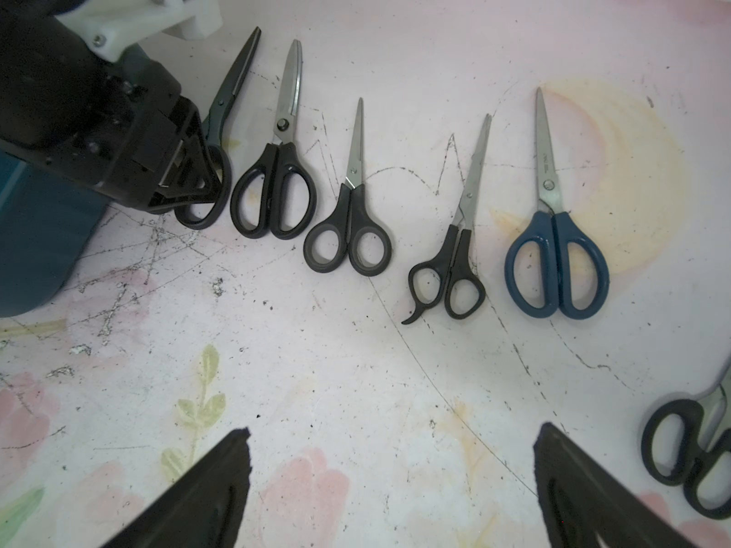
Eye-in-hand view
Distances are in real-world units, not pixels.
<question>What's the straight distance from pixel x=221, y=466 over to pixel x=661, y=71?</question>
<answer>About 0.372 m apart.</answer>
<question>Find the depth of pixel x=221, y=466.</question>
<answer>Somewhere near 0.086 m.</answer>
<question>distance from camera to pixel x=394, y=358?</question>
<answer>0.213 m or so.</answer>
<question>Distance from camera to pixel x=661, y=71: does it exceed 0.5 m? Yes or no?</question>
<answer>no</answer>
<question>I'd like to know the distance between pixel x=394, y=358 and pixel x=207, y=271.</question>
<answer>About 0.154 m apart.</answer>
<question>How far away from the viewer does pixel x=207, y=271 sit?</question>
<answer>The depth is 0.243 m.</answer>
